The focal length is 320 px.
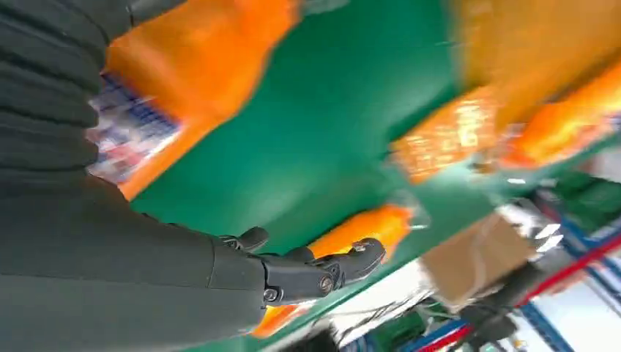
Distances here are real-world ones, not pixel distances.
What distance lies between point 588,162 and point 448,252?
1.234 ft

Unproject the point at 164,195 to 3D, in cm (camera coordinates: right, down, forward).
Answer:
(-12.6, 1.5, 27.2)

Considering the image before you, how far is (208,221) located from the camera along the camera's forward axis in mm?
325

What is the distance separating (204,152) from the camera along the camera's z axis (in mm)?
257

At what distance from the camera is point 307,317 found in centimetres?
76.0

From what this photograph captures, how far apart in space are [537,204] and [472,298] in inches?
10.52

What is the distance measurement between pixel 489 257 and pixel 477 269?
0.04 metres

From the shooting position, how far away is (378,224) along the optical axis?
1.390ft

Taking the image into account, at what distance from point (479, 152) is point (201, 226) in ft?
1.29

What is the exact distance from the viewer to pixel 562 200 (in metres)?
2.21

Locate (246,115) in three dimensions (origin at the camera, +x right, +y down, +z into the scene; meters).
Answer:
(-0.050, -0.049, 0.248)

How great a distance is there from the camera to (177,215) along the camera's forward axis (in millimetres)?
298

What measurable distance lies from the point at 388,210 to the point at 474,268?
1.272 feet

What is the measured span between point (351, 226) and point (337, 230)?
2.1cm

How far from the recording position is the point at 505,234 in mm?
697

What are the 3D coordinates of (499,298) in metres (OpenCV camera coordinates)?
(0.406, 0.260, 0.677)

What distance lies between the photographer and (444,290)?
70.0 centimetres

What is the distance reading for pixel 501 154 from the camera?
18.29 inches
